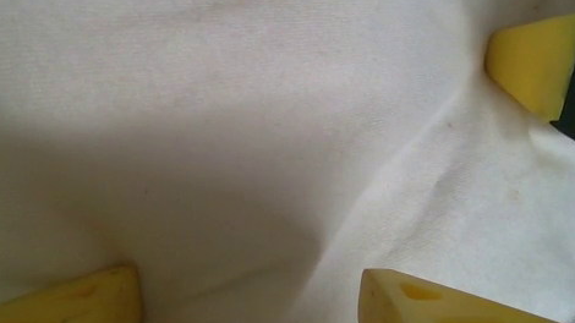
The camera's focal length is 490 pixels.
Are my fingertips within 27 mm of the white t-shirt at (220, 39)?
No
